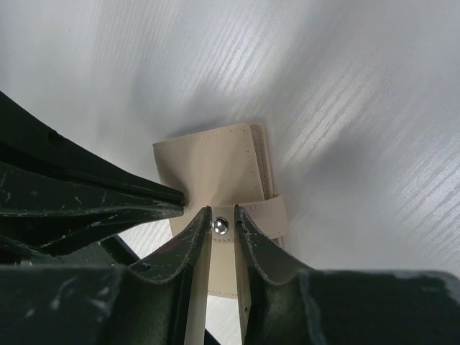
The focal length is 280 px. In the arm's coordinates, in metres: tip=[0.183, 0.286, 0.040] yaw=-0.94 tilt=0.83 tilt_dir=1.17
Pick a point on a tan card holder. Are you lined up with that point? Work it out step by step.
Tan card holder: at (219, 165)
Where the gripper would land if it went straight down: (235, 206)
Offset right in the image ≈ -0.010 m
Offset up in the image ≈ 0.022 m
Image right, in the arm's axes = (cos(yaw), sin(yaw)) = (cos(-0.94), sin(-0.94)) = (0.590, -0.808)
Image up, in the arm's axes = (-sin(yaw), cos(yaw)) = (0.808, 0.590)
Move = offset right * image right + offset up * image up = -0.010 * (0.590, -0.808) + 0.022 * (0.808, 0.590) = (0.012, 0.021) m
New position = tip + move = (0.183, 0.286) + (0.012, 0.021) = (0.195, 0.307) m
Length of the move = sqrt(0.012^2 + 0.021^2) = 0.024 m
Lined up (within 0.02 m)? 0.024 >= 0.02, so no
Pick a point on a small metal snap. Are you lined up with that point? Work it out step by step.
Small metal snap: at (219, 226)
Where the gripper would land if it went straight down: (235, 206)
Offset right in the image ≈ -0.007 m
Offset up in the image ≈ -0.012 m
Image right, in the arm's axes = (cos(yaw), sin(yaw)) = (cos(-0.94), sin(-0.94)) = (0.590, -0.808)
Image up, in the arm's axes = (-sin(yaw), cos(yaw)) = (0.808, 0.590)
Move = offset right * image right + offset up * image up = -0.007 * (0.590, -0.808) + (-0.012) * (0.808, 0.590) = (-0.014, -0.001) m
New position = tip + move = (0.183, 0.286) + (-0.014, -0.001) = (0.169, 0.285) m
Length of the move = sqrt((-0.014)^2 + (-0.001)^2) = 0.014 m
Lined up (within 0.02 m)? 0.014 < 0.02, so yes
